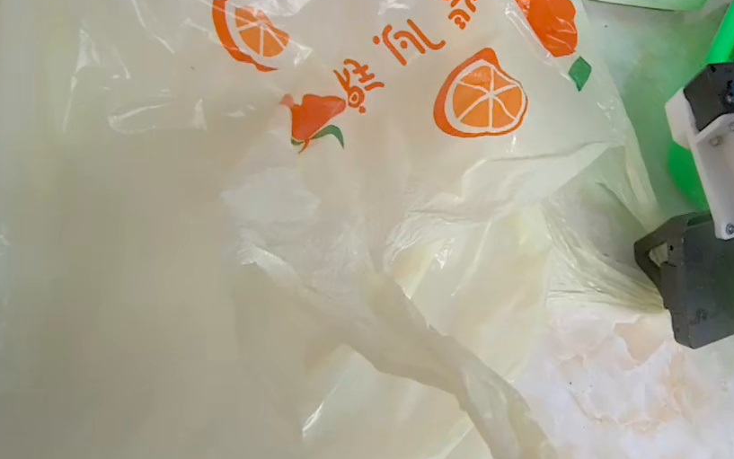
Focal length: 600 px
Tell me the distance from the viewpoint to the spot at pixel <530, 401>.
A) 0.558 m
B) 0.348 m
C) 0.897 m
B) 0.348 m
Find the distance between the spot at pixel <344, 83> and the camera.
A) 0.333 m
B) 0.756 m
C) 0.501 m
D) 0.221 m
A) 0.333 m
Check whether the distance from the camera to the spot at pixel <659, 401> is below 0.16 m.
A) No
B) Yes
A) No
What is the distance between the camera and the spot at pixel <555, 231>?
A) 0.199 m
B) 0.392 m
B) 0.392 m
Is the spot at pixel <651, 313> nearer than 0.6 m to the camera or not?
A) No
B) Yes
B) Yes
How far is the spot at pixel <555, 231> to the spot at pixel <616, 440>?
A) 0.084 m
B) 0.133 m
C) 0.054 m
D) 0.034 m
B) 0.133 m
